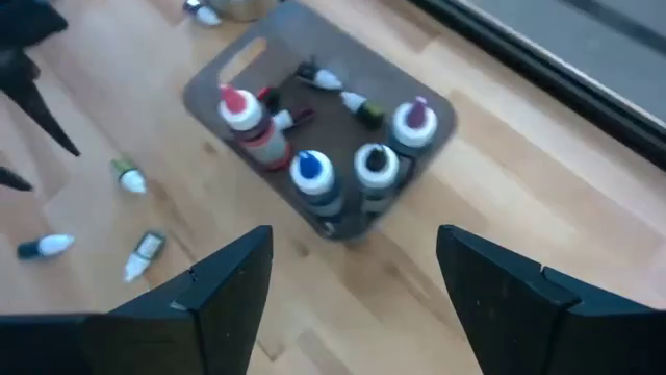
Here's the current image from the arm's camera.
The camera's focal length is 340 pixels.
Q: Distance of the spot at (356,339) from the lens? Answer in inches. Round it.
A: around 11in
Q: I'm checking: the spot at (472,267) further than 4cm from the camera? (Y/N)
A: Y
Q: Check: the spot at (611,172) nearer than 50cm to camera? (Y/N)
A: Y
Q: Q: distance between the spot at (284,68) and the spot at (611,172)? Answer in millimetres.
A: around 327mm
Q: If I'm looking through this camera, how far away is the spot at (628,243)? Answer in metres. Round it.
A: around 0.28m
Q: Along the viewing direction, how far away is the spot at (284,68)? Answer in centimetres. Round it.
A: around 36cm
